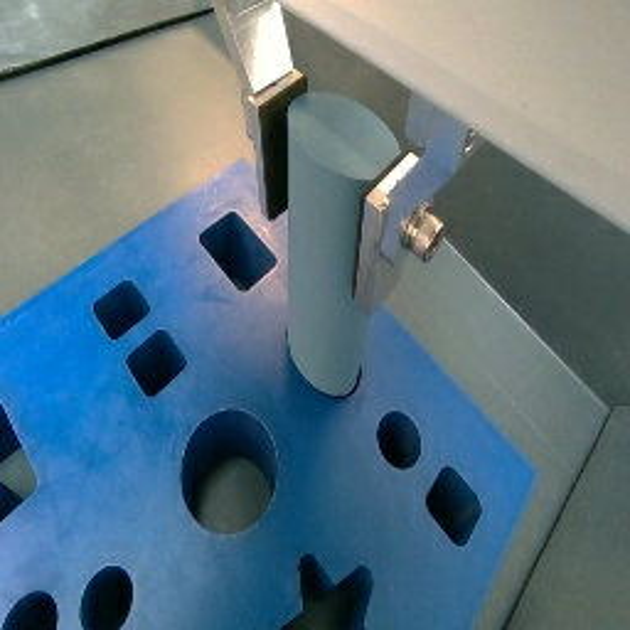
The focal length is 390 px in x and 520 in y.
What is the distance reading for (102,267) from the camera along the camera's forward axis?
0.211 meters

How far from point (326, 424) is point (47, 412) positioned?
0.128 m

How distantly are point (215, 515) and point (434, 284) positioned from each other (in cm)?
20.5

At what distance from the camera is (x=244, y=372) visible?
19.5 cm

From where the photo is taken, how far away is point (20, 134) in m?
0.318

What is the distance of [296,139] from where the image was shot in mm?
122

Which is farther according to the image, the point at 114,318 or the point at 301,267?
the point at 114,318

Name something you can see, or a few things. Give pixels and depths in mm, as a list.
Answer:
- board [111,468]: 166 mm

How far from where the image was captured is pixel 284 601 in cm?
15.3

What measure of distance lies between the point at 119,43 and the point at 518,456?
45.0cm

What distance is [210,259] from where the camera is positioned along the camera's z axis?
223 mm

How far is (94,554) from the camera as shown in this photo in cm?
15.1

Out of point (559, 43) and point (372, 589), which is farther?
point (372, 589)

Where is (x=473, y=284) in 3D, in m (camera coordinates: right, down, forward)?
(0.134, -0.019, 0.309)

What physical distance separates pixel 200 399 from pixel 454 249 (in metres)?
0.235

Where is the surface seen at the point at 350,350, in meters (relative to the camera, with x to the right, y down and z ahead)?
(0.019, 0.012, 0.172)

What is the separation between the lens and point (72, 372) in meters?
0.183

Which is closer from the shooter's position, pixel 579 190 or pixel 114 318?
pixel 579 190
